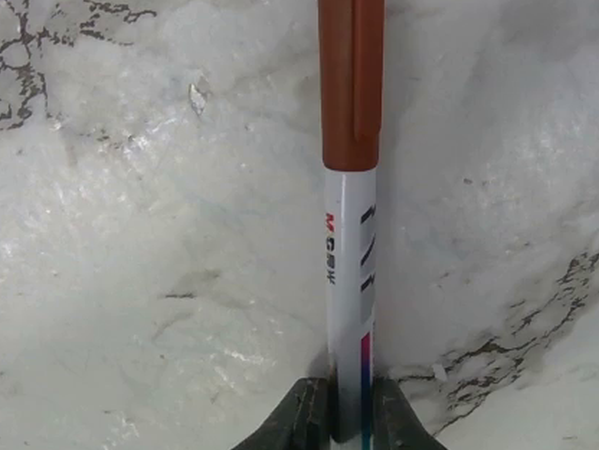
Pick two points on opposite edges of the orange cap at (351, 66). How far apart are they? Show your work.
Physical size ≈ 1.1 cm
Edges: (321, 66), (382, 66)
Size in the image = 382 - 321 = 61 px
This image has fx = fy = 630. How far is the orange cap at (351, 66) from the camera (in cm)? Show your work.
Distance = focal length × physical size / size in the image = 630 × 1.1 / 61 = 11.4 cm
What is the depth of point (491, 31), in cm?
11.7
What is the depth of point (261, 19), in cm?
11.6
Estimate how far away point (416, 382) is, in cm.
15.1
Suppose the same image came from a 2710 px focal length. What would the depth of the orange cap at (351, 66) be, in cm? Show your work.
Distance = focal length × physical size / size in the image = 2710 × 1.1 / 61 = 48.9 cm
